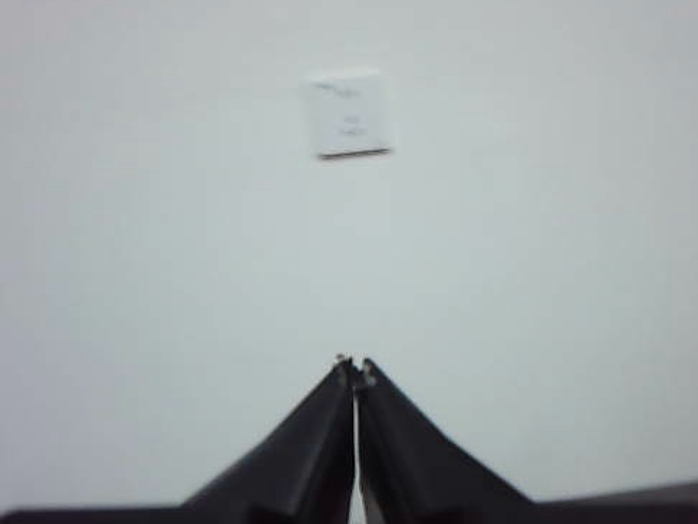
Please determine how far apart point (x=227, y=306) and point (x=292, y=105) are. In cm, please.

25.8 cm

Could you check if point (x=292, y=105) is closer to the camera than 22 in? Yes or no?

no

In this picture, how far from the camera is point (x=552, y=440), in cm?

83.0 cm

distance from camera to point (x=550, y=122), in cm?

80.4 cm

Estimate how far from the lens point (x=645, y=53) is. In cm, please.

80.7 cm

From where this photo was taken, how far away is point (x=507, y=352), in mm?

815 mm

